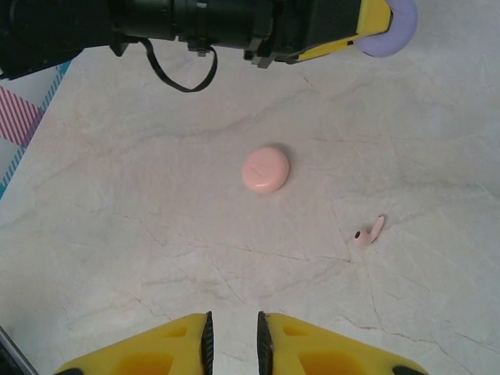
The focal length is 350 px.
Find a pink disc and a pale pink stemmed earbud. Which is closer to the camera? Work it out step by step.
Pink disc: at (265, 167), depth ≈ 34.6 cm
Pale pink stemmed earbud: at (363, 238), depth ≈ 28.4 cm
Compare the depths: 28.4 < 34.6
Answer: pale pink stemmed earbud
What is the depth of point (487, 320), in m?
0.23
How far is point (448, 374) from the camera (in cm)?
23.6
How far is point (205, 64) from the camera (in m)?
0.47
